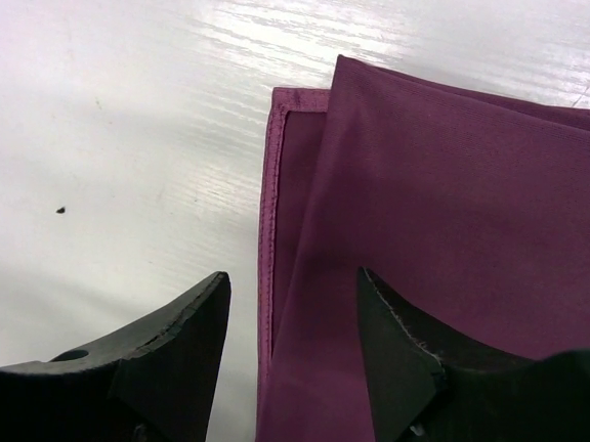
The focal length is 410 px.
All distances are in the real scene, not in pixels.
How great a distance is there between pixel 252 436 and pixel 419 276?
140 mm

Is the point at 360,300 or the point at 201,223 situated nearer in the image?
the point at 360,300

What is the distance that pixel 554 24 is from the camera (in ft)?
0.42

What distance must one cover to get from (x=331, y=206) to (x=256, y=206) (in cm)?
3.4

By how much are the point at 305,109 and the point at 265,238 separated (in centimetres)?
6.0

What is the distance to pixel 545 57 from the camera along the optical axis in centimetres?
13.1

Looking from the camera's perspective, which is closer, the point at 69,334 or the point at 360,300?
the point at 360,300

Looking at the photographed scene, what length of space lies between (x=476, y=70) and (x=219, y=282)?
0.371 ft

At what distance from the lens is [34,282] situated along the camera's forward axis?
0.24 meters

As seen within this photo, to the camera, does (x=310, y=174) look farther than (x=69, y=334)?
No

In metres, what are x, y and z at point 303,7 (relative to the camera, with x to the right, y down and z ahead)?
(0.003, -0.078, 0.148)

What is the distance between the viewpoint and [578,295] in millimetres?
151

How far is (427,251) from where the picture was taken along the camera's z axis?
6.40 inches

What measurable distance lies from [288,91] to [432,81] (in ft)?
0.18

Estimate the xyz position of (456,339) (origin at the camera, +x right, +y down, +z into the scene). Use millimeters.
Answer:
(34, 25, 83)

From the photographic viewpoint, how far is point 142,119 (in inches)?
7.16

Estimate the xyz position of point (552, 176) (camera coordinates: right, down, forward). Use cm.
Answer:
(9.1, -1.6, 14.0)

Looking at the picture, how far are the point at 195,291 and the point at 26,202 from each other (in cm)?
15.3

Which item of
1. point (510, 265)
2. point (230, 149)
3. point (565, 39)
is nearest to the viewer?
point (565, 39)

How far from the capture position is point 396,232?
0.16m

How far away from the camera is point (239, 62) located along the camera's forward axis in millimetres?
161

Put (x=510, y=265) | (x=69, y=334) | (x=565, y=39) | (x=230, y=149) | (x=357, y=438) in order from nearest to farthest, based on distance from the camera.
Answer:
(x=565, y=39), (x=510, y=265), (x=230, y=149), (x=357, y=438), (x=69, y=334)

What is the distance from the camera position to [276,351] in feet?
0.65
